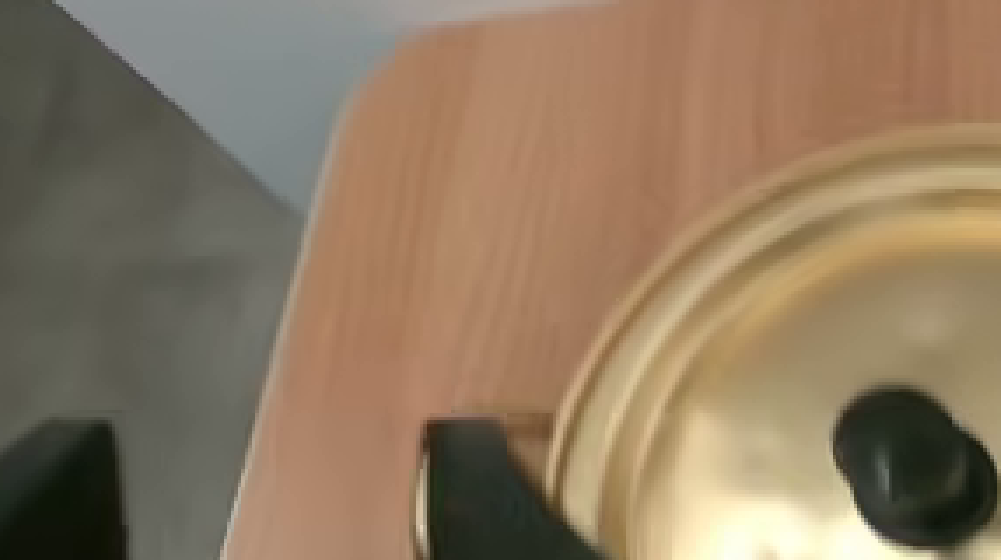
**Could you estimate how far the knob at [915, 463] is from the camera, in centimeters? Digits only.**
25

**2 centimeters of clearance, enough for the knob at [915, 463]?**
no

